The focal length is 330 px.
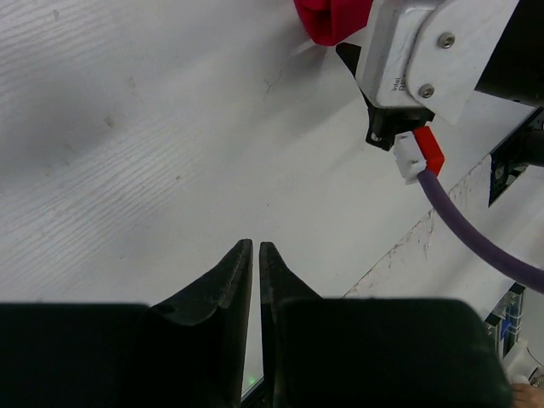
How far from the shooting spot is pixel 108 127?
21.9 centimetres

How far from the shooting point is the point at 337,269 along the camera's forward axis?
41.2 centimetres

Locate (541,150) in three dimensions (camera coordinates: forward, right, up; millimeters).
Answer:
(554, 462, 99)

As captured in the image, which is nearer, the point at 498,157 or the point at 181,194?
the point at 181,194

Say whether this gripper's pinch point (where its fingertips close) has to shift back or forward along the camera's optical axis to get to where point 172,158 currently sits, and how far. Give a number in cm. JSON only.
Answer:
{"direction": "forward", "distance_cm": 10.1}

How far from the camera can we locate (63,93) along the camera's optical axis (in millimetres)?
199

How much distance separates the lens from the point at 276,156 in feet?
0.996

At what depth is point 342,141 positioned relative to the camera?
343 mm

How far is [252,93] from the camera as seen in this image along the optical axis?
269 mm

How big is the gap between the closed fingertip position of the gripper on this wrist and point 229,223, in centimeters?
15.2

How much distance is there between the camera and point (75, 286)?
0.241 meters

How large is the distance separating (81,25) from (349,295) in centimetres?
40.4

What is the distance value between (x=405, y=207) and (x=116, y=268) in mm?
365

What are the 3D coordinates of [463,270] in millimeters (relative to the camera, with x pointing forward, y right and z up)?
(643, 382, -120)

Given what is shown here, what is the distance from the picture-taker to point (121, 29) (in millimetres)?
205

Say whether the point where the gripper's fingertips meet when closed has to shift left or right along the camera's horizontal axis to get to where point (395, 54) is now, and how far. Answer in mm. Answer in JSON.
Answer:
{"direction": "right", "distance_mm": 61}

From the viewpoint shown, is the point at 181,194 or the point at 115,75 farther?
the point at 181,194

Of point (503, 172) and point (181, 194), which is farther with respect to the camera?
point (503, 172)

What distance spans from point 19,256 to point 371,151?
335mm

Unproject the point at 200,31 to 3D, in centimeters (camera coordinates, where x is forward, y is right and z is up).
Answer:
(23.1, -4.8, 12.5)

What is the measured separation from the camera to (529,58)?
16.9 cm

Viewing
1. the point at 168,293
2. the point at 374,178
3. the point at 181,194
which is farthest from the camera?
the point at 374,178

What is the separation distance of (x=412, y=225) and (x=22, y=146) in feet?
1.503

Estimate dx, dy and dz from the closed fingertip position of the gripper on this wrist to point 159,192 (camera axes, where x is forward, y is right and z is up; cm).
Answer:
(10.4, -7.8, 3.0)

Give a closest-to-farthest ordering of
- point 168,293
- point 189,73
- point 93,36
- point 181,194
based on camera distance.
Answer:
point 93,36
point 189,73
point 181,194
point 168,293

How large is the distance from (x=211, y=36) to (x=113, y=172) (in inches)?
4.68

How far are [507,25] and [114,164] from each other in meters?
0.245
